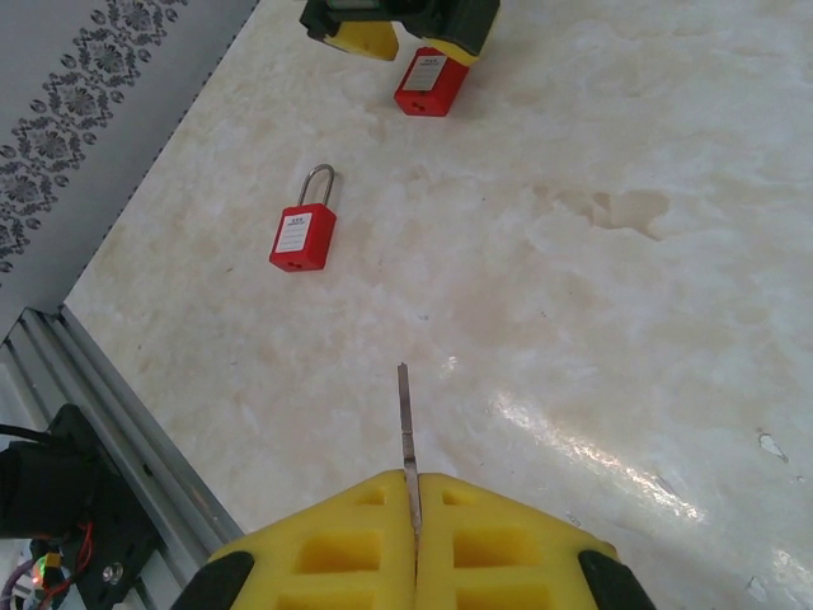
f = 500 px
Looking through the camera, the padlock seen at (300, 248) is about 35 cm away.
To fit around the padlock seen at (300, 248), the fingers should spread 4 cm.
